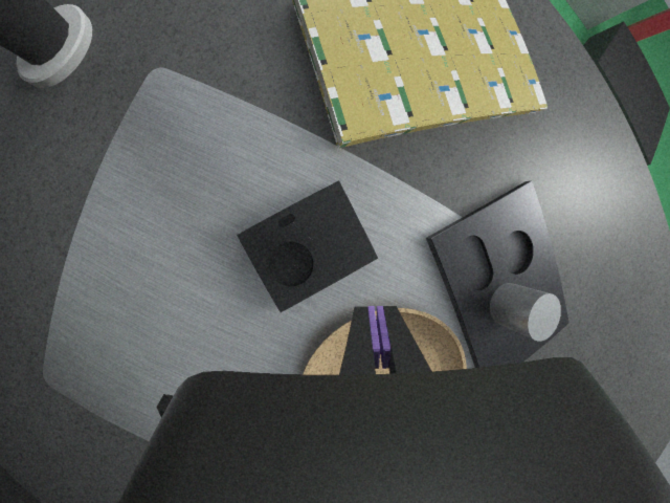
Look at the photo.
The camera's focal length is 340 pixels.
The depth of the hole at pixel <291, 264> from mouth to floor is 0.9 cm.
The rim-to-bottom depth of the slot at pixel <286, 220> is 0.7 cm.
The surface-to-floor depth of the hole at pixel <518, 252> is 1.0 cm.
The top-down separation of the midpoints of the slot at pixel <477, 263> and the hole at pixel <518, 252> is 5.5 cm.
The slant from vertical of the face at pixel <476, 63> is 90 degrees.
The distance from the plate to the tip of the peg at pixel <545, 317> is 5.9 cm.
